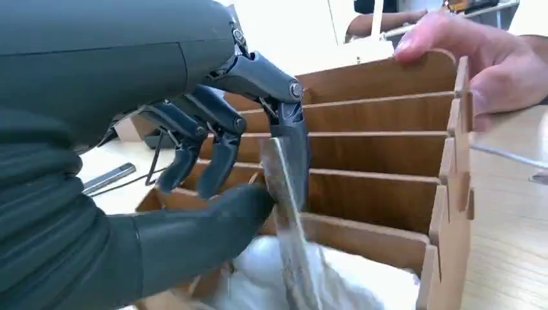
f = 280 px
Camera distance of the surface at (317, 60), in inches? I'd estimate 18.0 in.
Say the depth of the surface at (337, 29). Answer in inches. It's about 19.0 in away.
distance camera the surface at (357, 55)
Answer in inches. 15.5 in or so.
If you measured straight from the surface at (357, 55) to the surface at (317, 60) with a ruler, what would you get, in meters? Just about 0.080 m.
